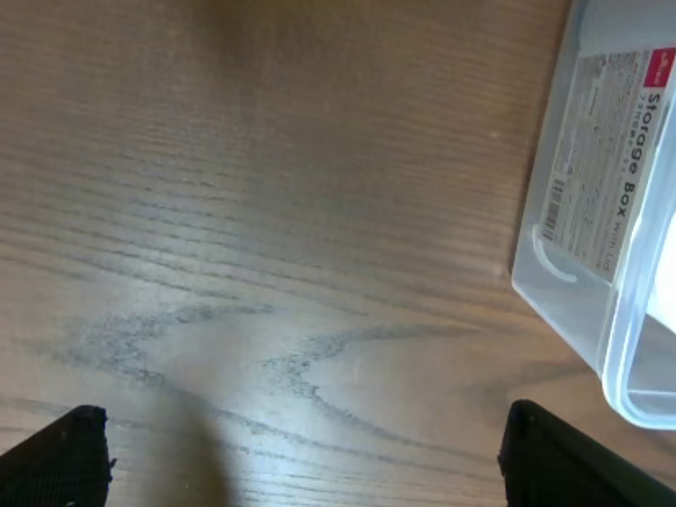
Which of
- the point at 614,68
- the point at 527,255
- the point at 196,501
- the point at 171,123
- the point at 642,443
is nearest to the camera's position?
the point at 614,68

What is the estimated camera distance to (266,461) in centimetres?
29.2

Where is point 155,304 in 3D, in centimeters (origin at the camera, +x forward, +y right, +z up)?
(25.2, -8.9, -2.5)

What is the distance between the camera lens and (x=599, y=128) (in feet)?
0.684

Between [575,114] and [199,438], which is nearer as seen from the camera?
[575,114]

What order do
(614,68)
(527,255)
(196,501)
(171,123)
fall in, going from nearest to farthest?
1. (614,68)
2. (171,123)
3. (527,255)
4. (196,501)

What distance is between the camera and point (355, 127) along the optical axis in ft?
0.798

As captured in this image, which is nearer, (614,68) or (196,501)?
(614,68)

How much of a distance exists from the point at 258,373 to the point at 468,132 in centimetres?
15.7

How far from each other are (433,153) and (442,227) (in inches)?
1.44

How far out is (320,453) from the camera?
0.296 m

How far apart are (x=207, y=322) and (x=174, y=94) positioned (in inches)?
4.29

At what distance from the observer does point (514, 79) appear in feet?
0.818

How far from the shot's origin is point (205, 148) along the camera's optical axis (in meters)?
0.234

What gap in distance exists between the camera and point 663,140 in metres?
0.168

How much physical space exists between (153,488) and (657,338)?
9.89 inches

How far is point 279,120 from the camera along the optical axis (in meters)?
0.236

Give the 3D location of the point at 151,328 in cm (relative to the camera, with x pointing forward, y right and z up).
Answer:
(25.6, -9.2, -3.7)

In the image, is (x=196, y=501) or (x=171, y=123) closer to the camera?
(x=171, y=123)

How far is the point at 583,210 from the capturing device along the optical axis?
21.4 cm

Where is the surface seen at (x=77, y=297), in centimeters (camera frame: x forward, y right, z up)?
(24.4, -12.4, -2.1)

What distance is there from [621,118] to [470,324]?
5.04 inches

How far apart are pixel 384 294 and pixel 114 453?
0.542ft
